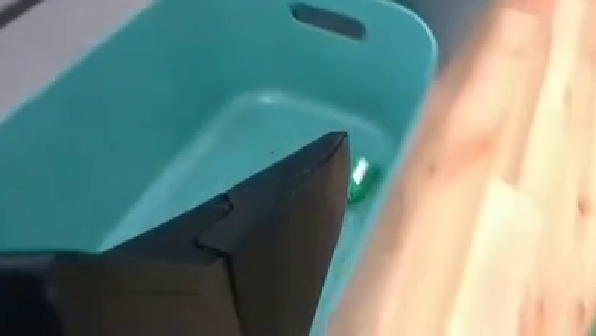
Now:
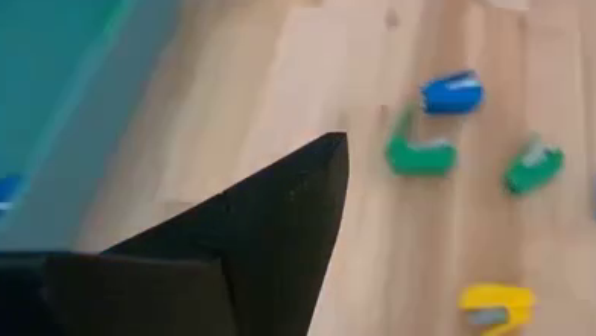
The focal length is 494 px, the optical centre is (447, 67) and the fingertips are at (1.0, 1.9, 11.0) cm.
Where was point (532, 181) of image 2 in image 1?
out of view
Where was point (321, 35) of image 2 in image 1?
[518, 215]
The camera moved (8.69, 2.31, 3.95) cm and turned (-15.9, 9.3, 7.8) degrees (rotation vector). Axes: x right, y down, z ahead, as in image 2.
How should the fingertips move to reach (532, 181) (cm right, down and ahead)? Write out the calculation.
In image 1: out of view, so can't triangulate
Estimated depth ≈ 29.9 cm
Right of the camera = (x − centre x) × depth / focal length = (532 − 447) × 29.9 / 494 = 5.1 cm
Down from the camera = (y − centre y) × depth / focal length = (181 − 67) × 29.9 / 494 = 6.9 cm
From the fingertips = (right, down, depth) − fingertips = (5.1, 6.9, 29.9) − (1.0, 1.9, 11.0) = (4.1, 5.0, 18.9) cm
Is that point where the fingertips would close? no
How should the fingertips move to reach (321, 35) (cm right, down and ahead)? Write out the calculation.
In image 1: (518, 215)
Lens distortion: small
Corrected for the turn = (518, 215) rotated by (15.9, -9.3, -7.8) degrees = (445, 68)
Shift in x = 445 − 321 = 124 px
Pixels from centre = 445 − 447 = -2 px
Depth = (focal length × move right − pixels from centre × move ahead) / shift = (494 × 8.69 − (-2) × 3.95) / 124 = (4292.86 − (-7.9)) / 124 = 4300.76 / 124 = 34.7 cm
Right of the camera = (x − centre x) × depth / focal length = (321 − 447) × 34.7 / 494 = -8.9 cm
Down from the camera = (y − centre y) × depth / focal length = (35 − 67) × 34.7 / 494 = -2.2 cm
From the fingertips = (right, down, depth) − fingertips = (-8.9, -2.2, 34.7) − (1.0, 1.9, 11.0) = (-9.9, -4.1, 23.7) cm
Is that point where the fingertips would close? no
